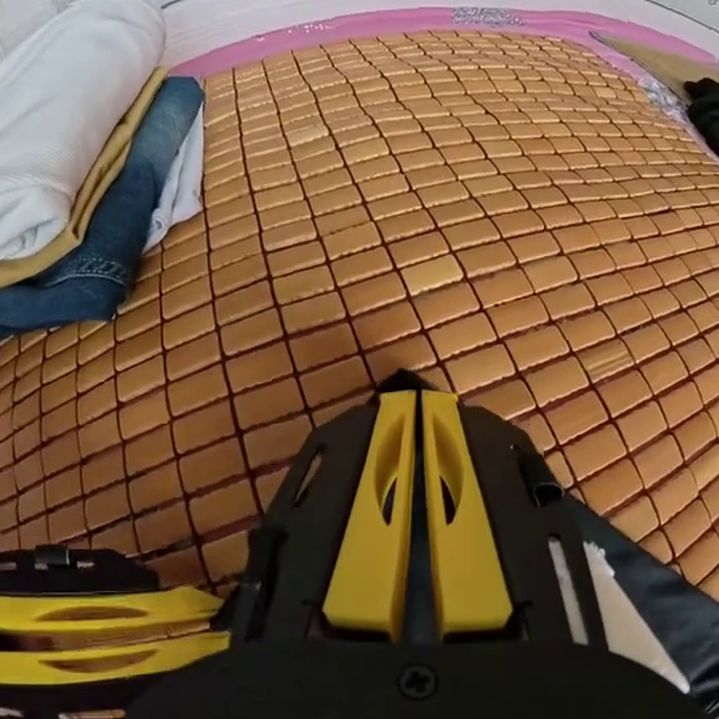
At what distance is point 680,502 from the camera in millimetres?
196

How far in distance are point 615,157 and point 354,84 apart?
361 millimetres

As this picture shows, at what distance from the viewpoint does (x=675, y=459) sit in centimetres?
21.0

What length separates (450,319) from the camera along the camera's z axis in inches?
10.99

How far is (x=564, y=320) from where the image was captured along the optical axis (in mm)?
270

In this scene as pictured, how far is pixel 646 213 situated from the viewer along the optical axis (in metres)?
0.318

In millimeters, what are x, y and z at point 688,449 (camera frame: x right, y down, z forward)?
(261, 67, 211)

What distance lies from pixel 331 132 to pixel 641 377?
41.3cm

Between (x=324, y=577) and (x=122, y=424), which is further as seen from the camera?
(x=122, y=424)

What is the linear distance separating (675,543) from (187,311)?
0.439m

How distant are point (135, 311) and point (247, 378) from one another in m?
0.145

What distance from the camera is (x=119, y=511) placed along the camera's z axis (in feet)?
0.790

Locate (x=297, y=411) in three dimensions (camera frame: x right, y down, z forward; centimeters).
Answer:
(-4.5, 3.6, 26.0)

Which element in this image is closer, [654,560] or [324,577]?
[324,577]

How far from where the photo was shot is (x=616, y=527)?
7.80 inches

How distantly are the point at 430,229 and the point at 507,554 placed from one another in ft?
0.996

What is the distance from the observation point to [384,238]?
1.040 feet

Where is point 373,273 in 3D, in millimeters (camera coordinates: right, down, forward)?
(10, -71, 303)

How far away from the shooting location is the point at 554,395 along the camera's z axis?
0.244 m

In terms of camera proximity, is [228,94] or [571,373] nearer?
[571,373]

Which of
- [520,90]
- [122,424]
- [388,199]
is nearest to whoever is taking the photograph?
[122,424]

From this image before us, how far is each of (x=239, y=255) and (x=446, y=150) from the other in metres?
0.244

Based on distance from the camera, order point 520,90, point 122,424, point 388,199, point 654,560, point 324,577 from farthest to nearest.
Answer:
point 520,90
point 388,199
point 122,424
point 654,560
point 324,577
